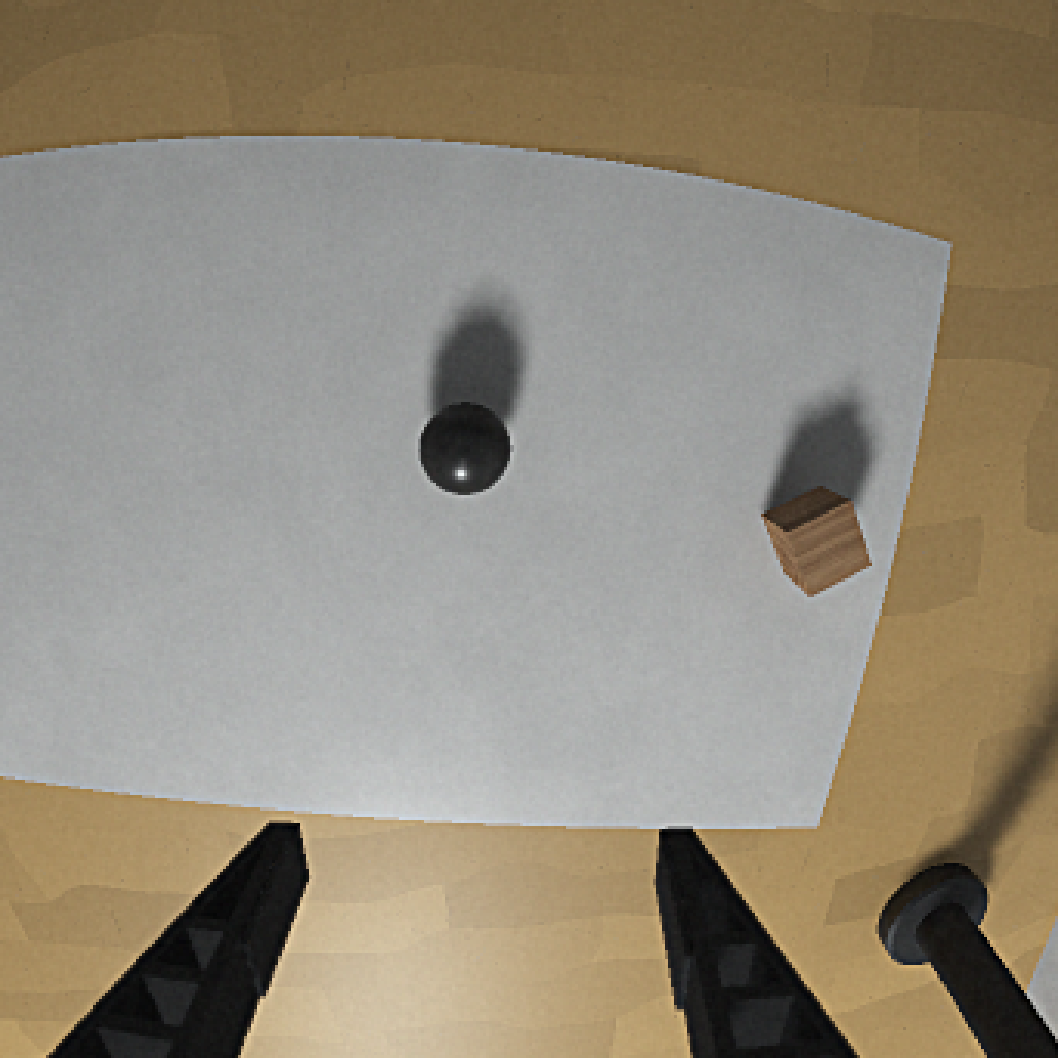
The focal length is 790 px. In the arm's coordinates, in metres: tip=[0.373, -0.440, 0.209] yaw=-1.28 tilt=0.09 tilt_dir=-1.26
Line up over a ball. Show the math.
Ball: pixel (465, 450)
Where the gripper would land: (471, 486)
Gap right in the image ~ -0.003 m
Gap up in the image ~ 0.018 m
Image right, in the arm's axes = (cos(yaw), sin(yaw)) = (cos(-1.28), sin(-1.28)) = (0.287, -0.958)
Image up, in the arm's axes = (-sin(yaw), cos(yaw)) = (0.958, 0.287)
Move = gap right * image right + gap up * image up = -0.003 * (0.287, -0.958) + 0.018 * (0.958, 0.287) = (0.016, 0.008) m
Target = tip + move = (0.373, -0.440) + (0.016, 0.008) = (0.389, -0.432) m
Length of the move = sqrt(0.016**2 + 0.008**2) = 0.018 m
Already lined up (within 0.02 m)? 0.018 < 0.02, so yes
